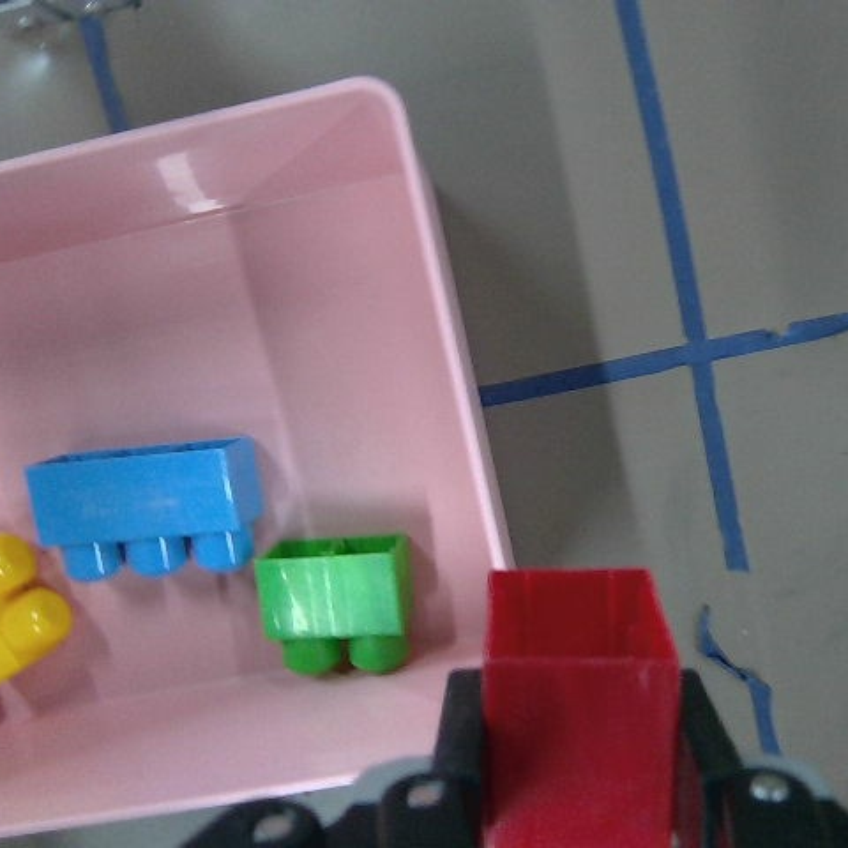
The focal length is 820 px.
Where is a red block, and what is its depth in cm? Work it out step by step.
Position in the image: (582, 675)
Edge pixels: (483, 709), (677, 709)
Apparent size = 677 - 483 = 194 px
Physical size ≈ 3.1 cm
Depth = focal length * physical size / apparent size = 820 * 3.1 / 194 = 13.1 cm
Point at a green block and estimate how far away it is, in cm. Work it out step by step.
Position in the image: (325, 590)
Edge pixels: (261, 607), (408, 603)
Apparent size = sqrt((408 - 261)^2 + (607 - 603)^2) = 147 px
Physical size ≈ 6.5 cm
Depth = focal length * physical size / apparent size = 820 * 6.5 / 147 = 36.3 cm
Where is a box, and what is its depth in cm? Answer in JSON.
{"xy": [228, 272], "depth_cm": 38.2}
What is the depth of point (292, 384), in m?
0.386
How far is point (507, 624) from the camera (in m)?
0.156
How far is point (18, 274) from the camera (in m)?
0.388
